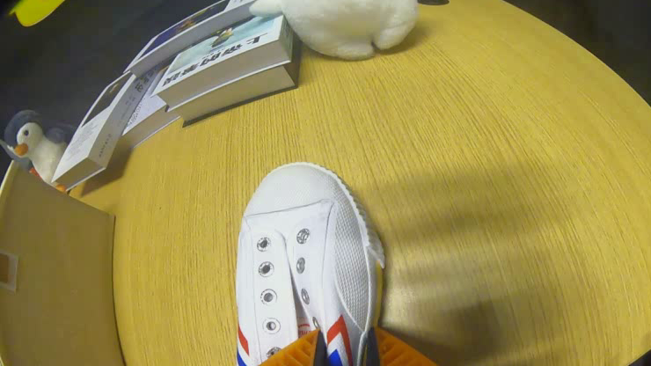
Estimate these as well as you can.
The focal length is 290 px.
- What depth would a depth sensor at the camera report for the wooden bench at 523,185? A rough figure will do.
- It's 0.17m away.
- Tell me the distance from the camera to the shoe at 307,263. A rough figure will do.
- Approximately 0.15m.
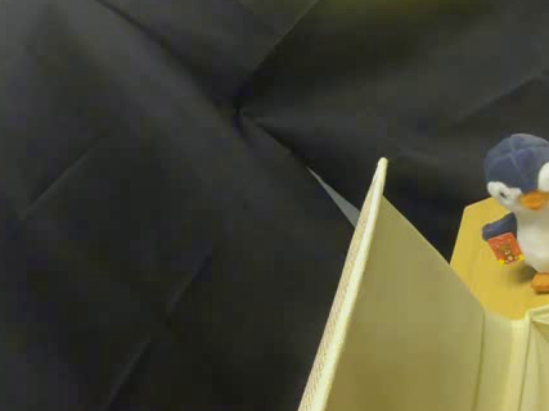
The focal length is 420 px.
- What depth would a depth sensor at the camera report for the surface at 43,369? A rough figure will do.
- It's 0.58m away.
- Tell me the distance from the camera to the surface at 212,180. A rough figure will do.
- Approximately 0.88m.
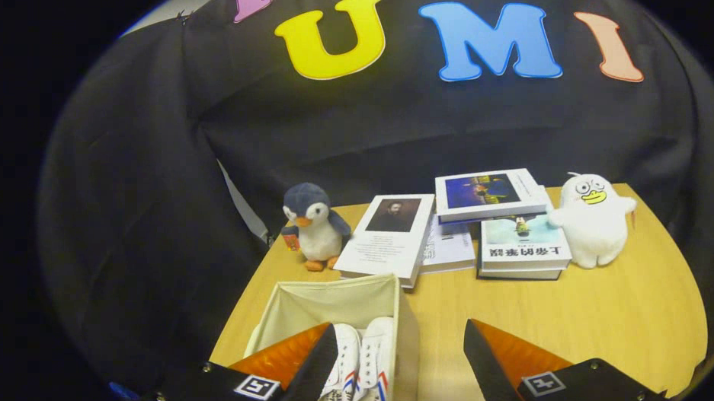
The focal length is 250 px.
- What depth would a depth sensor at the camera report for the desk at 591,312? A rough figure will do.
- It's 0.24m away.
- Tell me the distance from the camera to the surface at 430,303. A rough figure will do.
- Approximately 0.42m.
